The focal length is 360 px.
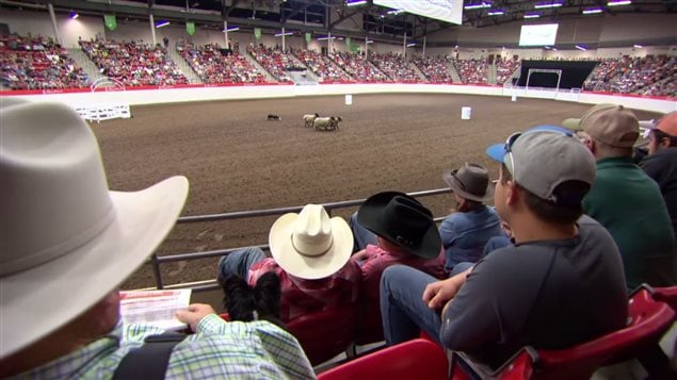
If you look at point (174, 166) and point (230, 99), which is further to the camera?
point (230, 99)

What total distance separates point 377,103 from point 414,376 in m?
22.1

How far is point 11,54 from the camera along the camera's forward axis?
64.9 ft

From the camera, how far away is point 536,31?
124ft

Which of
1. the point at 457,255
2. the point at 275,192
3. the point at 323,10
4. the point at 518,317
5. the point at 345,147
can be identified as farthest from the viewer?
the point at 323,10

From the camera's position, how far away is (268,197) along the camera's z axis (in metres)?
6.42

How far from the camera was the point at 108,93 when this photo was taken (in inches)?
705

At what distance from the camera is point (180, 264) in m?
4.45

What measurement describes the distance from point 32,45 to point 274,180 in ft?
75.8

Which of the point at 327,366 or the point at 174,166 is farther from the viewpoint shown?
the point at 174,166

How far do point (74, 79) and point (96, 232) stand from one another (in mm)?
25216

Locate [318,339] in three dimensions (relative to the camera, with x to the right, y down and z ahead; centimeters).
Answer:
(-11, 80, 193)

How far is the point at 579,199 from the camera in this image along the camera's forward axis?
1.43m

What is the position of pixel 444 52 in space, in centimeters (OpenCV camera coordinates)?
(1418, -1848, 4862)

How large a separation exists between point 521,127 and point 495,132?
6.80ft

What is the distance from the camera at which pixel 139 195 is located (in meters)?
1.13

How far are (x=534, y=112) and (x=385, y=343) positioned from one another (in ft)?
64.9

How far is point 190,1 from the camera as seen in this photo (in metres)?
28.4

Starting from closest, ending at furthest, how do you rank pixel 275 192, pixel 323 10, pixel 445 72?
1. pixel 275 192
2. pixel 323 10
3. pixel 445 72

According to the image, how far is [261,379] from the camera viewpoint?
2.74 feet

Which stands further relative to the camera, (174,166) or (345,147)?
(345,147)

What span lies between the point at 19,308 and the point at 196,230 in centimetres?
492

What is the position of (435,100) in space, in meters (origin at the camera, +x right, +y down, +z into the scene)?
(6.80, -6.27, 25.34)
